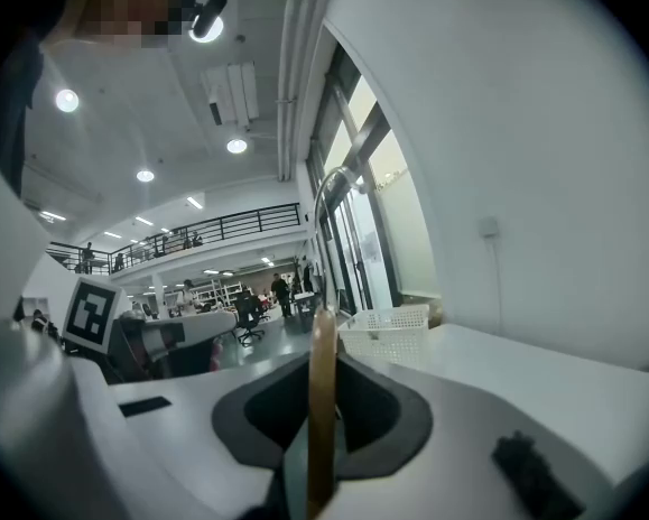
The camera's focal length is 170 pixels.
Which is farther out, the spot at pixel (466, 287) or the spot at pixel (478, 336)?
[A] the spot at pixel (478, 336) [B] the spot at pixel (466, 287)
[B]
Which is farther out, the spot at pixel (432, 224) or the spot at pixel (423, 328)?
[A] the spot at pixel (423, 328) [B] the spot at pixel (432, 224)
[B]
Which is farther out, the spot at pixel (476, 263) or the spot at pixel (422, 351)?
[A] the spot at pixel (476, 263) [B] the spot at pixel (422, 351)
[A]
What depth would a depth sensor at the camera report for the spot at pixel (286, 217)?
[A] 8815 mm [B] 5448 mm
[B]
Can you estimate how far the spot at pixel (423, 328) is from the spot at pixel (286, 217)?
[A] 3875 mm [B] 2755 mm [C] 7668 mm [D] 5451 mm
[D]
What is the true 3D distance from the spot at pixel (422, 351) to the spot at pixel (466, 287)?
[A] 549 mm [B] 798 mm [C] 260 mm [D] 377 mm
[A]
